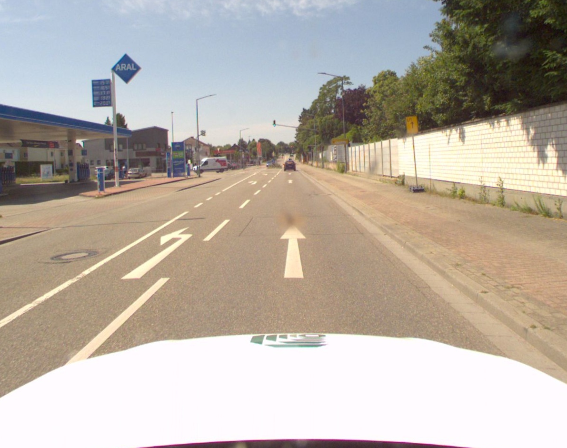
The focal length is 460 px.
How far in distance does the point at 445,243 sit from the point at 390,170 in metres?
17.5

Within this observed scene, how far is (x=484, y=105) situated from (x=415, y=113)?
7.63 metres

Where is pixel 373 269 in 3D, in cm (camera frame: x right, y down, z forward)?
(123, 59, 649)

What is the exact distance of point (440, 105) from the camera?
1361 centimetres

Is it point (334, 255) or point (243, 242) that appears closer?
point (334, 255)

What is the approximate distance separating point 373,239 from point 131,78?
26.9 metres

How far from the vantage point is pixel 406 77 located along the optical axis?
20400 millimetres

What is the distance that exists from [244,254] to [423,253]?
109 inches

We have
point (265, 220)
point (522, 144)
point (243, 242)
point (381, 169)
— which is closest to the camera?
point (243, 242)

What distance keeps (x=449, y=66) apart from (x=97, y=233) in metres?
10.7

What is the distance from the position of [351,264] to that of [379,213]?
17.6 feet

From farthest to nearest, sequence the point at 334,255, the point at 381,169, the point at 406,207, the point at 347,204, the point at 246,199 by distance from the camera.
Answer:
the point at 381,169
the point at 246,199
the point at 347,204
the point at 406,207
the point at 334,255

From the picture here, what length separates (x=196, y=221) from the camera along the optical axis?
39.8 feet

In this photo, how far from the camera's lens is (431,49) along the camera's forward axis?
13.5 meters

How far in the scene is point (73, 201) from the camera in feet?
75.3

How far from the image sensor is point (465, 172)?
544 inches

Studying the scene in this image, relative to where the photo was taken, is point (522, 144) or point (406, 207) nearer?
point (522, 144)

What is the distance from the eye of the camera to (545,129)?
367 inches

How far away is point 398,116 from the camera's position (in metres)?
20.5

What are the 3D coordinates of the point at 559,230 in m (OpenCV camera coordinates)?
(4.66, 0.09, 7.93)

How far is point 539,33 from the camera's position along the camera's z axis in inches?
330

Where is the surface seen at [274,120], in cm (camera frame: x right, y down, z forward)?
(-120, -1449, 6381)

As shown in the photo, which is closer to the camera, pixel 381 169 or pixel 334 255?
pixel 334 255
